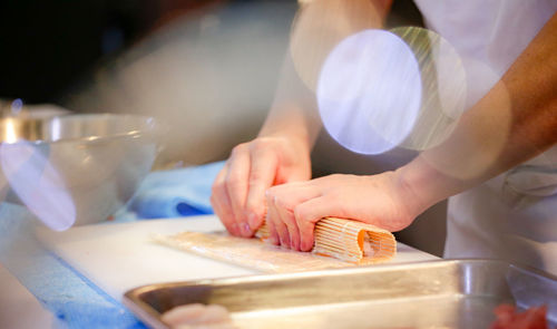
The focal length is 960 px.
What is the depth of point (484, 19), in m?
1.23
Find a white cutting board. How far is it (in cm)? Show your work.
Pixel: (150, 259)
Endpoints: (37, 235), (435, 259)
Span in the image = √((435 - 37)² + (259 - 235)²) = 399 px
True span ≈ 48.0 cm
Depth = focal length · true span / span in the image = 960 · 48.0 / 399 = 115.5 cm
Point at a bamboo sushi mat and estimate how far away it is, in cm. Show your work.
Pixel: (285, 260)
Endpoints: (158, 242), (394, 247)
Span in the image = √((394 - 158)² + (247 - 242)²) = 236 px
True span ≈ 27.4 cm
Depth = focal length · true span / span in the image = 960 · 27.4 / 236 = 111.5 cm
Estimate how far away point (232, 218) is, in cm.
125.6
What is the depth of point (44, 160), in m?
1.24
